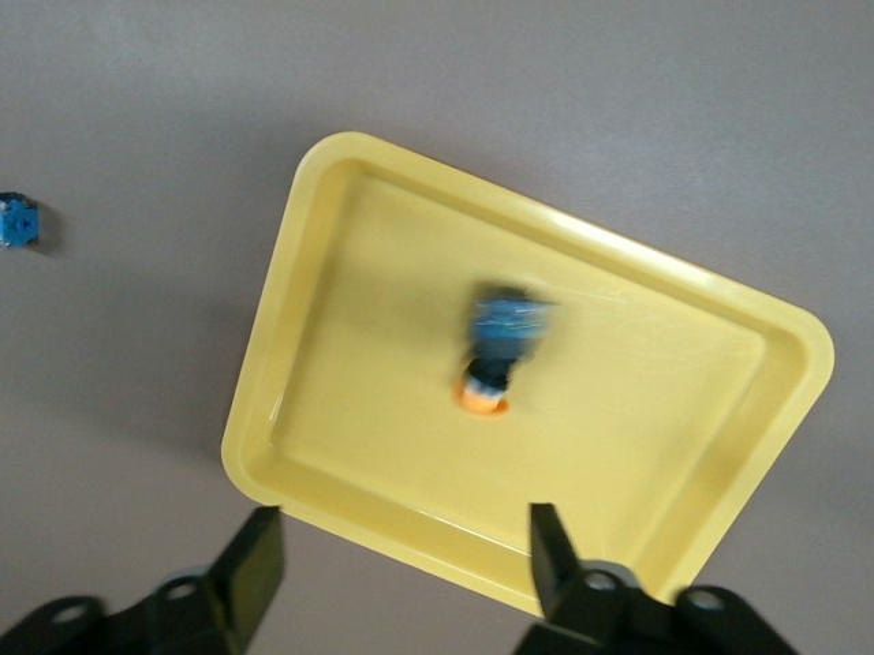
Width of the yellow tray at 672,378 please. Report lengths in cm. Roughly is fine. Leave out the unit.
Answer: 33
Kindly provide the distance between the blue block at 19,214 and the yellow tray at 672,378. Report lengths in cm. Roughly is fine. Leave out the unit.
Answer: 45
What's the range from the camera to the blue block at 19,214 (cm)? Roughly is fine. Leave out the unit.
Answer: 35
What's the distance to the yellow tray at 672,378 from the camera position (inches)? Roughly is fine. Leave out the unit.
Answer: 13
